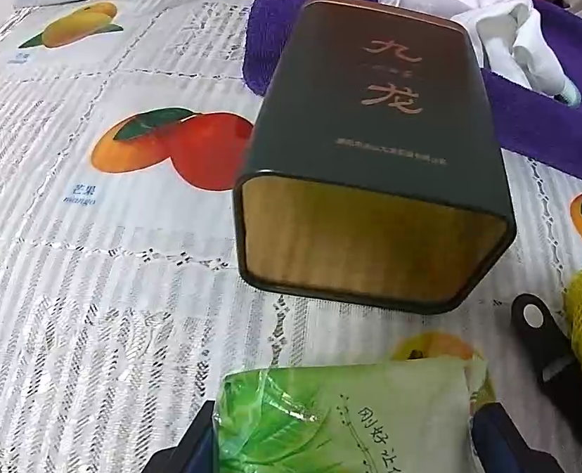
The dark green tin at pixel (374,162) has a depth from the camera of 11.2 cm.
The purple towel at pixel (571,126) has a depth from the camera of 19.3 cm.
The fruit-print tablecloth at pixel (9,246) has a depth from the camera of 16.3 cm.
The green tissue pack at pixel (346,464) has a depth from the camera of 9.2 cm.
The spot at pixel (280,360) has a depth from the camera of 14.2 cm.
The spot at pixel (320,206) has a depth from the camera of 11.6 cm.
The z-distance from the camera to the spot at pixel (233,324) is 14.9 cm.
